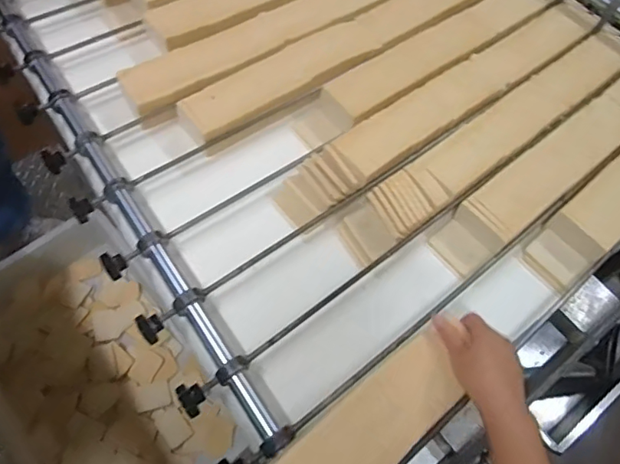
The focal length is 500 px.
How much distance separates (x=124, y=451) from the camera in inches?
42.05

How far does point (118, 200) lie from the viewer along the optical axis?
25.31 inches

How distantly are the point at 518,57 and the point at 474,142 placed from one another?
8.21 inches

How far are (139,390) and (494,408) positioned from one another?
87.2 centimetres

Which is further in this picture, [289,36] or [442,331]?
[289,36]

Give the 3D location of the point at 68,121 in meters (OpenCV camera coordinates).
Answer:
(-0.364, -0.169, 0.733)

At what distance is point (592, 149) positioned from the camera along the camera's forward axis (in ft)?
2.38

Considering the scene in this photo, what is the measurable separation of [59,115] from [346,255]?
481 mm

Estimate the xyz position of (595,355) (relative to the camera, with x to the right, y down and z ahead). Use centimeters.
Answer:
(94.2, 40.1, 168.9)

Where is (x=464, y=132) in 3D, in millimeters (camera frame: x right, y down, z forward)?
(225, -147, 719)

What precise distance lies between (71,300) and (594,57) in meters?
1.20

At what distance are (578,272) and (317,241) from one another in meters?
0.34

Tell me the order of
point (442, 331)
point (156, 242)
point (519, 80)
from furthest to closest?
point (519, 80) > point (156, 242) > point (442, 331)

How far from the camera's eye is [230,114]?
711mm

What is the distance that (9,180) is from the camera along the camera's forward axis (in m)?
1.37

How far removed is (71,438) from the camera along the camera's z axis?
1.06 metres

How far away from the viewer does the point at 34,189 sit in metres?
1.65

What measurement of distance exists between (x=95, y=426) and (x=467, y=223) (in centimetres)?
88.9

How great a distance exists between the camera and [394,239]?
64.8cm

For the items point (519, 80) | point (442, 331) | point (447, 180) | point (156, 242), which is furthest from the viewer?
point (519, 80)

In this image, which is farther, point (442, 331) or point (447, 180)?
point (447, 180)

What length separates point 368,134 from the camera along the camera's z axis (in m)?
0.70
